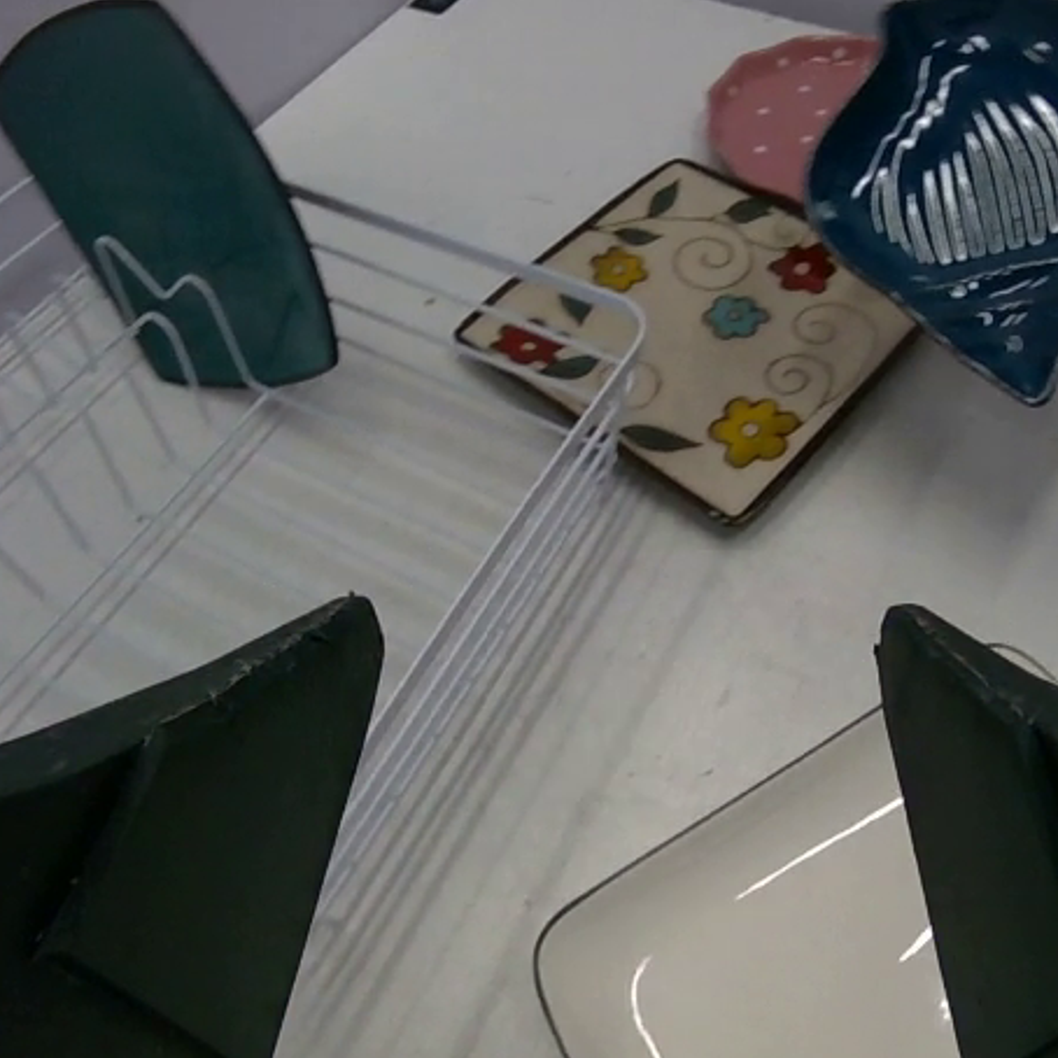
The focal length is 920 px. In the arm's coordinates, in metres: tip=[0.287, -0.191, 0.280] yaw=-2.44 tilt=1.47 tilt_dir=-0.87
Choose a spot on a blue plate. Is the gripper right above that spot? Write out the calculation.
Blue plate: at (970, 187)
Going straight down, the gripper lands at: (658, 917)
Gap right in the image ≈ 0.143 m
Gap up in the image ≈ 0.285 m
Image right, in the arm's axes = (cos(yaw), sin(yaw)) = (cos(-2.44), sin(-2.44)) = (-0.764, -0.645)
Image up, in the arm's axes = (-sin(yaw), cos(yaw)) = (0.645, -0.764)
Move = gap right × image right + gap up × image up = 0.143 × (-0.764, -0.645) + 0.285 × (0.645, -0.764) = (0.075, -0.310) m
Goal = tip + move = (0.287, -0.191) + (0.075, -0.310) = (0.362, -0.501) m
Distance to move = √(0.075² + (-0.310)²) = 0.319 m
Lined up (within 0.02 m)? 0.319 ≥ 0.02, so no
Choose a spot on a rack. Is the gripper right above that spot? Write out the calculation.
Rack: at (131, 523)
Going straight down, the gripper lands at: (658, 917)
Gap right in the image ≈ -0.283 m
Gap up in the image ≈ 0.198 m
Image right, in the arm's axes = (cos(yaw), sin(yaw)) = (cos(-2.44), sin(-2.44)) = (-0.764, -0.645)
Image up, in the arm's axes = (-sin(yaw), cos(yaw)) = (0.645, -0.764)
Move = gap right × image right + gap up × image up = -0.283 × (-0.764, -0.645) + 0.198 × (0.645, -0.764) = (0.344, 0.031) m
Goal = tip + move = (0.287, -0.191) + (0.344, 0.031) = (0.631, -0.160) m
Distance to move = √(0.344² + 0.031²) = 0.345 m
Lined up (within 0.02 m)? 0.345 ≥ 0.02, so no
